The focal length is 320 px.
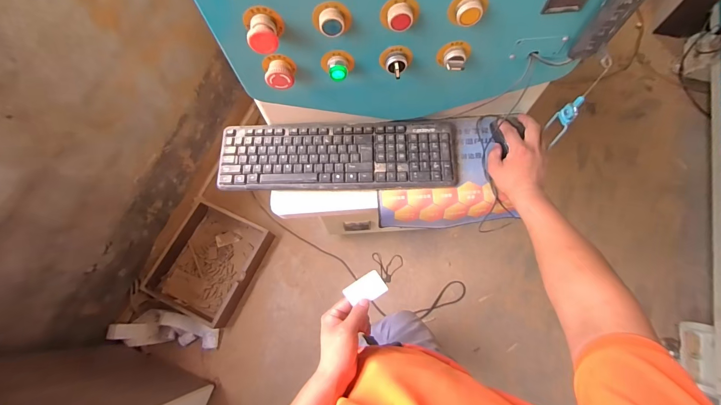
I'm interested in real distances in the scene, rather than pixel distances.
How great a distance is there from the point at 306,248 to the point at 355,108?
113.8cm

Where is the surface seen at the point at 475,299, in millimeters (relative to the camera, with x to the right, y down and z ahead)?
(522, 438, 1449)

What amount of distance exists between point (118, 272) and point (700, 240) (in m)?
2.600

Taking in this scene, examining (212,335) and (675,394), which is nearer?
(675,394)

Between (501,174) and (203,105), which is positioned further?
(203,105)

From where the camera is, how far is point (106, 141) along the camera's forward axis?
126.8 cm

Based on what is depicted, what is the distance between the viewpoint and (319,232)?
1.635 metres

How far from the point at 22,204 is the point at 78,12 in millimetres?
660

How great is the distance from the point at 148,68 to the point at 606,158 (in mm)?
2157

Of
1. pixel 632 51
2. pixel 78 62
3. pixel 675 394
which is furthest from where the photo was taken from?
pixel 632 51

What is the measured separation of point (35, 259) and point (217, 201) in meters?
0.705

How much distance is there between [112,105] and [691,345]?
7.864 ft

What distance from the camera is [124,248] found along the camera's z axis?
4.856 feet

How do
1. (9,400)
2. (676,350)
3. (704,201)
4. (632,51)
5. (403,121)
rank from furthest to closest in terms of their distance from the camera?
1. (632,51)
2. (704,201)
3. (676,350)
4. (9,400)
5. (403,121)

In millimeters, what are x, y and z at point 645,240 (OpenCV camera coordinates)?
(1292, 171, 1450)

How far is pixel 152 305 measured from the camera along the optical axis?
1.546 meters

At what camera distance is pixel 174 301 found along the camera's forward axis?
1524 millimetres

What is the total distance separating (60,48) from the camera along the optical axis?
1026 mm

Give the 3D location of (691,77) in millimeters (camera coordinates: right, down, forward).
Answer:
(1644, -623, 1590)

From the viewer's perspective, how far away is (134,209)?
1.467 metres

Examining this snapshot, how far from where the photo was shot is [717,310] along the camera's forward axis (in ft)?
3.748

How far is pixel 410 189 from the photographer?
58.6 cm

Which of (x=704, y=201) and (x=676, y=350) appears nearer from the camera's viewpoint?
(x=676, y=350)
